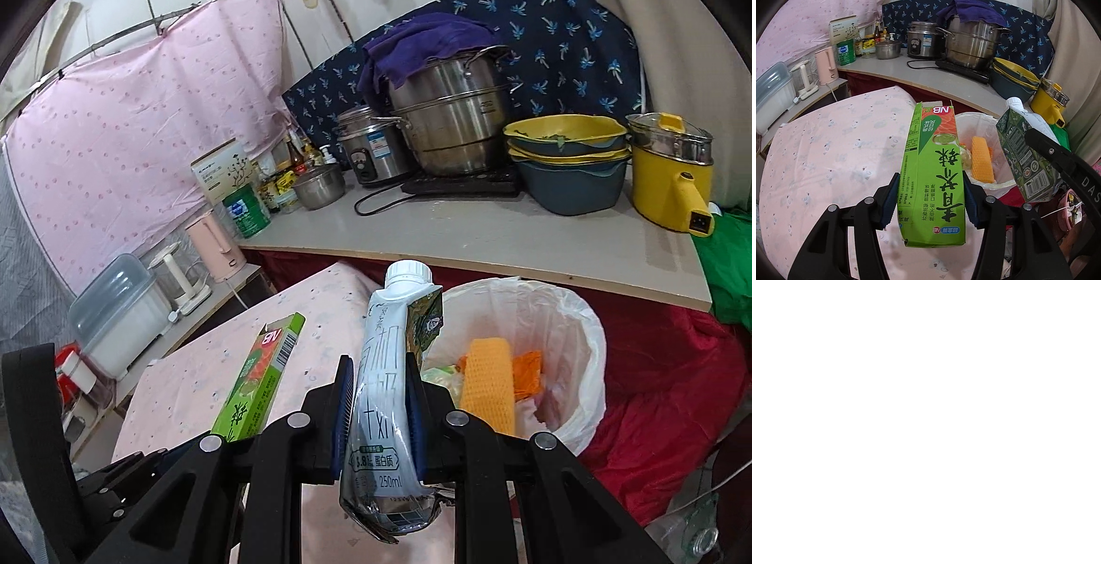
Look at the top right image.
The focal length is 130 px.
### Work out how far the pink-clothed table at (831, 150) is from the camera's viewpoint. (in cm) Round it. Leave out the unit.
28

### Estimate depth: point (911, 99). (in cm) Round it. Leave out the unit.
46

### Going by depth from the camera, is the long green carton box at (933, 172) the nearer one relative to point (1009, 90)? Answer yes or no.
Yes

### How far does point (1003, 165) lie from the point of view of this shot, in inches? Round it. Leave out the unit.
15

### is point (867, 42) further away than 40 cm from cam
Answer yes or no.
Yes

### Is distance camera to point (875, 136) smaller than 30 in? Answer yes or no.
Yes

